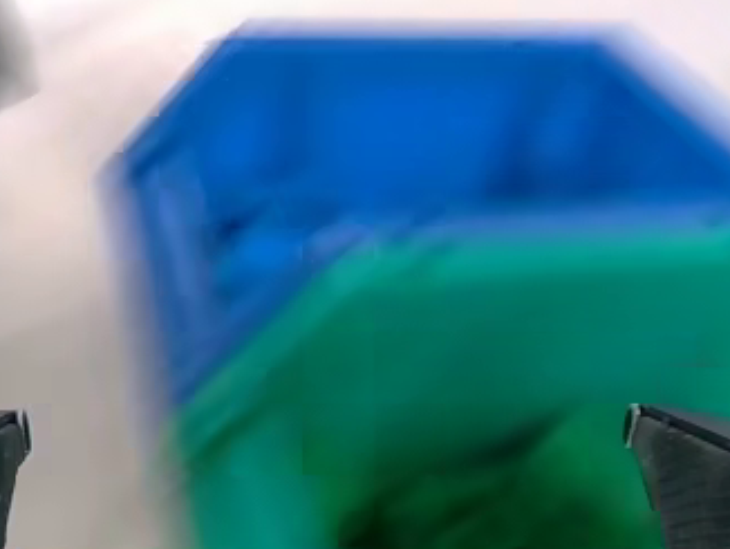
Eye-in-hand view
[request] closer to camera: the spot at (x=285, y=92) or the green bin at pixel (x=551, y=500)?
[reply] green bin at pixel (x=551, y=500)
